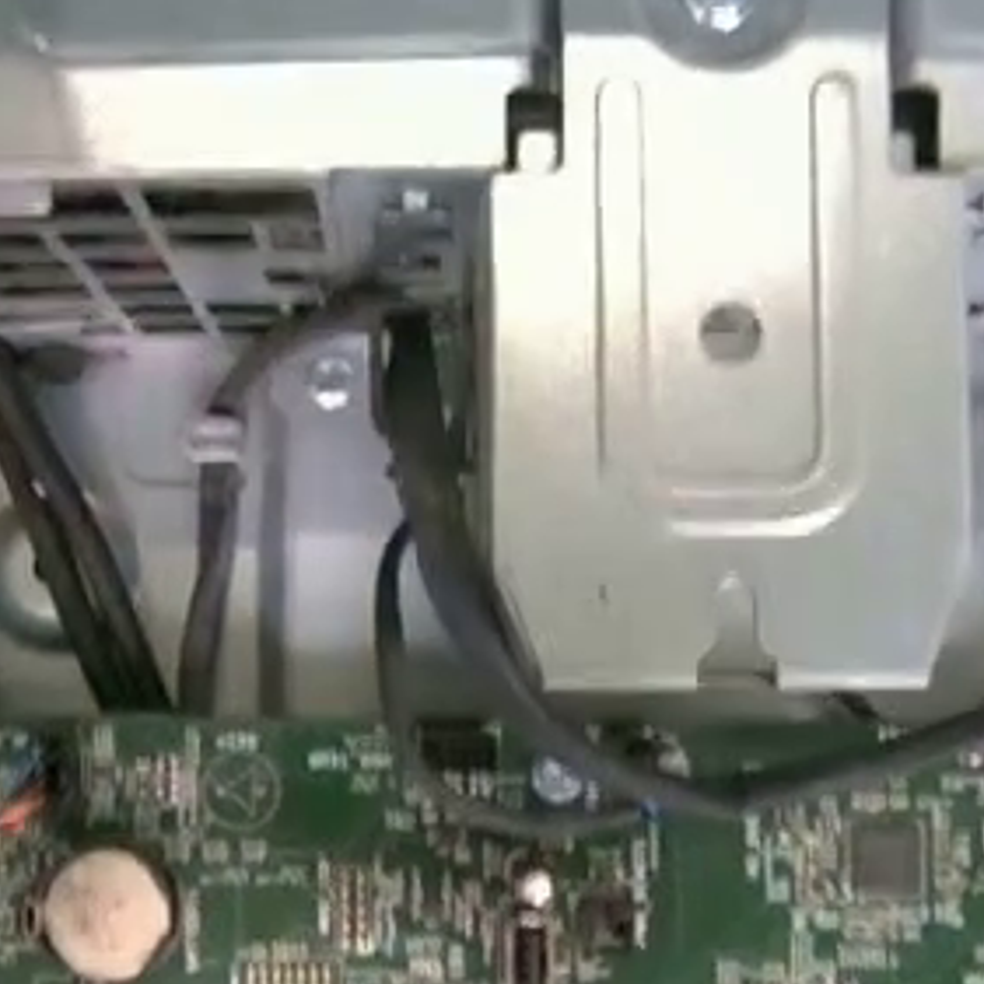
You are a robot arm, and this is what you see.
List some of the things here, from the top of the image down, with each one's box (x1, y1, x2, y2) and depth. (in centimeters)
1. black cable: [175, 284, 399, 714]; 18.9 cm
2. silver screw: [305, 354, 357, 413]; 23.4 cm
3. silver screw: [529, 760, 585, 809]; 21.9 cm

